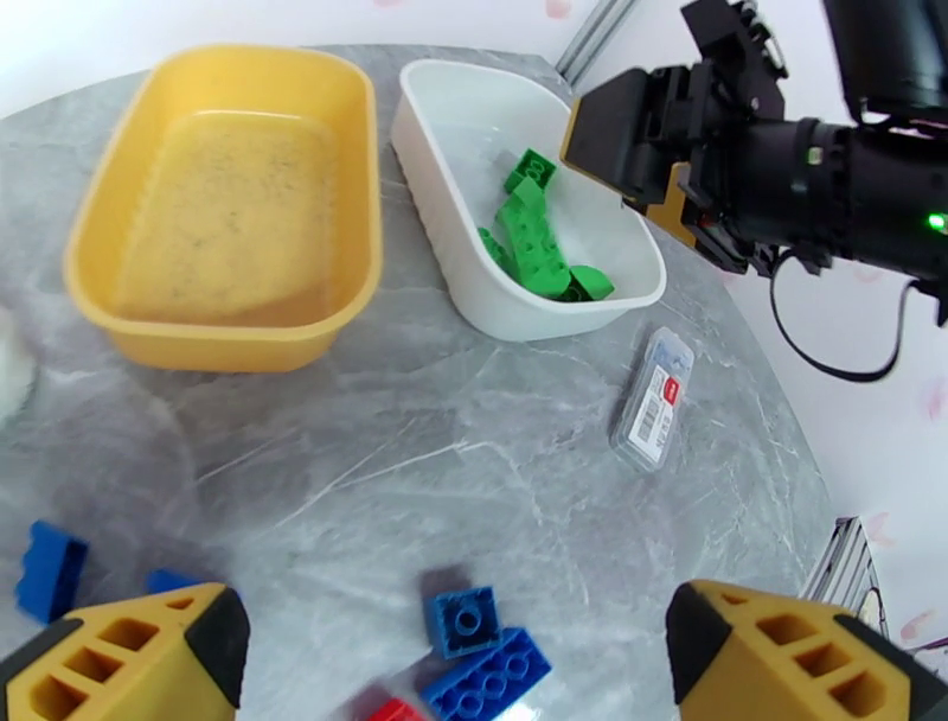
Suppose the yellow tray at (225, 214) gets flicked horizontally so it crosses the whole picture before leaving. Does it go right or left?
right

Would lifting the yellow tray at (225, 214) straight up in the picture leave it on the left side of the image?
yes

